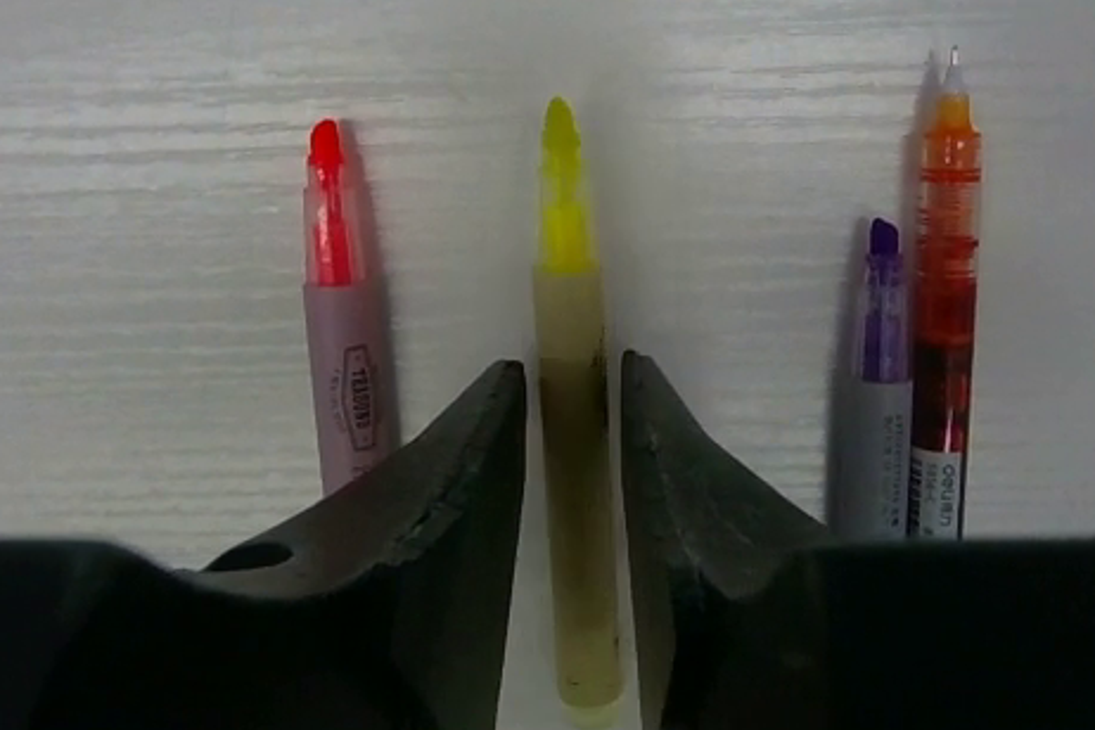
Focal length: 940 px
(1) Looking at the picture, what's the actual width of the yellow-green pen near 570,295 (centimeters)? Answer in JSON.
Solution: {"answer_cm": 1.0}
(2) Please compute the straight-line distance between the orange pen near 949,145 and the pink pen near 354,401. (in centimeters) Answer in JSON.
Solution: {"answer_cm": 10.4}
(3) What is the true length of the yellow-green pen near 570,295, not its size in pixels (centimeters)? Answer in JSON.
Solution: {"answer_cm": 11.0}
